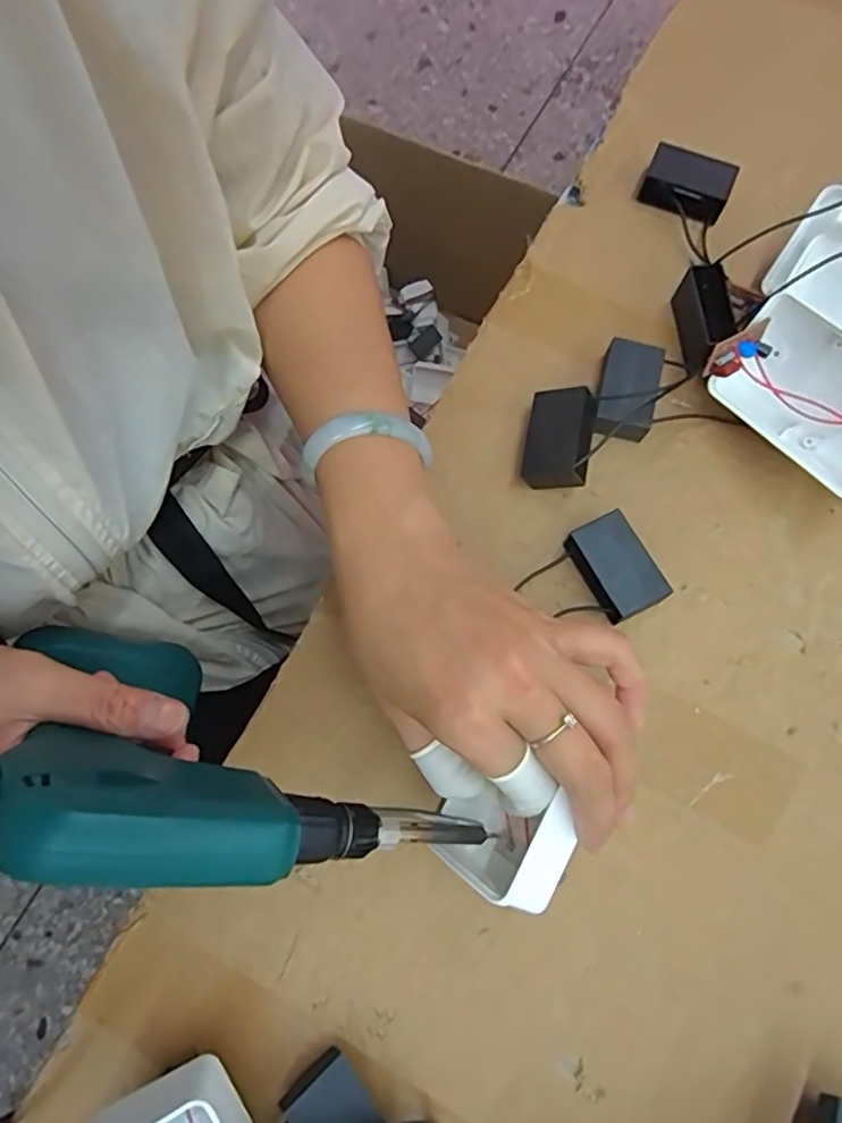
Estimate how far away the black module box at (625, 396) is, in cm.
33.6
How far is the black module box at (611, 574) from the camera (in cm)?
31.3
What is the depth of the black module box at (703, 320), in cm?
34.2
